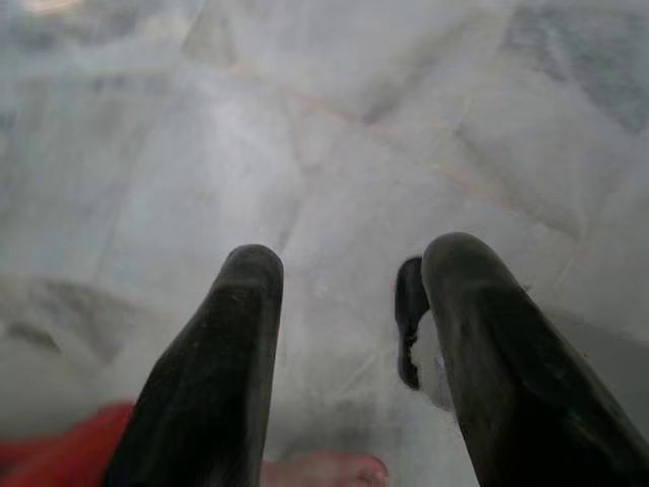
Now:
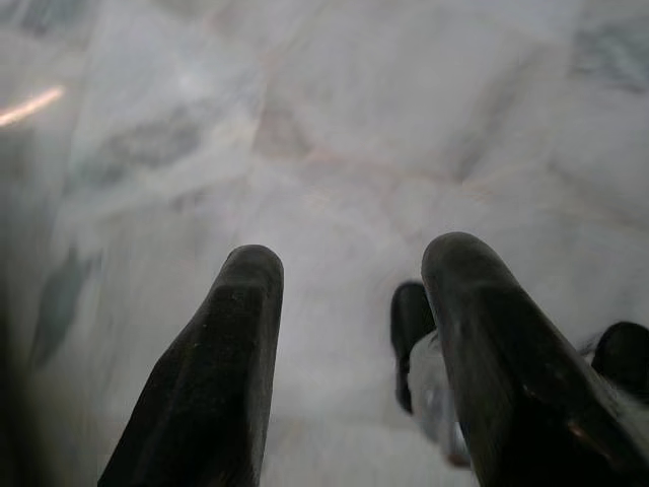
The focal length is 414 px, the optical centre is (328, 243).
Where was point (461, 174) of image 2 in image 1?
[371, 118]
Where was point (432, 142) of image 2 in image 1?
[352, 81]
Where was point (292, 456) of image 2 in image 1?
[147, 346]
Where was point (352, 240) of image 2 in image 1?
[252, 158]
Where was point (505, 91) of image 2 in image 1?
[435, 49]
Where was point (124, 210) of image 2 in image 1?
[47, 78]
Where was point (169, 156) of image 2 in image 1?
[102, 36]
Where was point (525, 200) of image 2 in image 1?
[425, 158]
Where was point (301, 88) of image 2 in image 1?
[242, 0]
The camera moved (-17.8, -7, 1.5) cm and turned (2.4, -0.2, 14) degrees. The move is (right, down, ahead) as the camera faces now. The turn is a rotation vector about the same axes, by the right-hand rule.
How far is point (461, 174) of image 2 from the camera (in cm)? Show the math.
Match in image 1: (371, 118)
Lens distortion: small
With the camera's turn undone = (371, 118) rotated by (-2.4, 0.2, -14) degrees = (343, 130)
Parallax in x = 343 - 461 = -118 px
Pixels from centre = 343 - 328 = 15 px
Depth = (focal length · move right - pixels from centre · move ahead) / parallax = (414 · (-17.8) - 15 · 1.5) / (-118) = (-7369.2 - 22.5) / (-118) = -7391.7 / (-118) = 62.6 cm
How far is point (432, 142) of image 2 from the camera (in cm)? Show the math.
Match in image 1: (352, 81)
Lens distortion: small
With the camera's turn undone = (352, 81) rotated by (-2.4, 0.2, -14) degrees = (316, 99)
Parallax in x = 316 - 432 = -116 px
Pixels from centre = 316 - 328 = -12 px
Depth = (focal length · move right - pixels from centre · move ahead) / parallax = (414 · (-17.8) - (-12) · 1.5) / (-116) = (-7369.2 - (-18)) / (-116) = -7351.2 / (-116) = 63.4 cm
